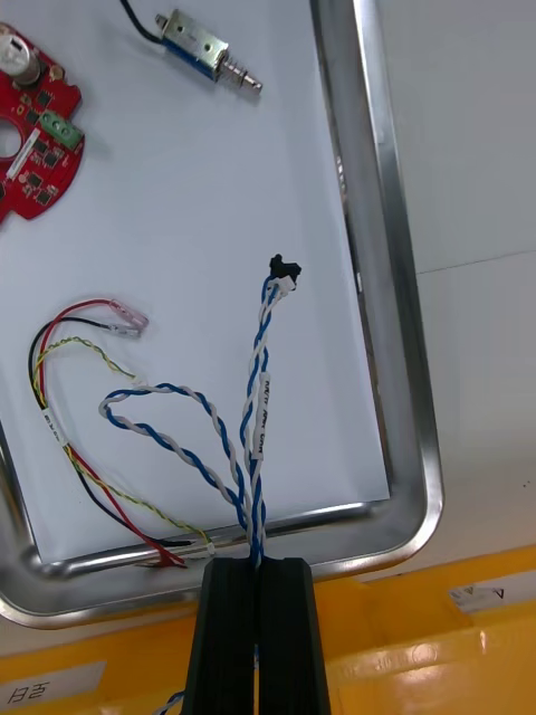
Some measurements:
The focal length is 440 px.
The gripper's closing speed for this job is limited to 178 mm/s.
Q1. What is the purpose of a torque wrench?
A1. A torque wrench is used to tighten a fastener to a specified torque.

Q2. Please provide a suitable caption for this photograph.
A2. A robotic gripper is positioned at a twisted cable above a metal tray of electronic components.

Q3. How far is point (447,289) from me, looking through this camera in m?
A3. 0.245 m

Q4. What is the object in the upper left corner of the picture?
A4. It is a red circuit board with electronic components mounted on it.

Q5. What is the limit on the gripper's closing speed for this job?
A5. The gripper's closing speed is limited to 178 mm/s.

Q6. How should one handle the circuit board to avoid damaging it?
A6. One should hold it by its edges and take precautions against static discharge.

